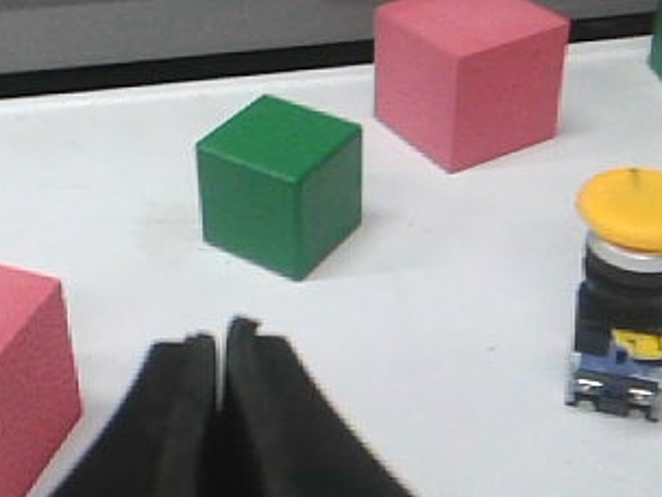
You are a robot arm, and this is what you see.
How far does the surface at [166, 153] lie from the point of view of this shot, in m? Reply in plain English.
In camera coordinates, the surface at [166, 153] has a depth of 0.491 m.
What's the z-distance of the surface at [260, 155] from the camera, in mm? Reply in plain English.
The surface at [260, 155] has a depth from the camera of 403 mm.
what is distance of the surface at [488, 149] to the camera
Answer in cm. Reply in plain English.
Relative to the camera, the surface at [488, 149] sits at a depth of 48.2 cm.
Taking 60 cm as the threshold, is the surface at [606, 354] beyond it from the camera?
no
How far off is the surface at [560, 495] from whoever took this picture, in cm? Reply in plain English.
The range from the camera to the surface at [560, 495] is 34.1 cm.
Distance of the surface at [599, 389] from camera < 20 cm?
no
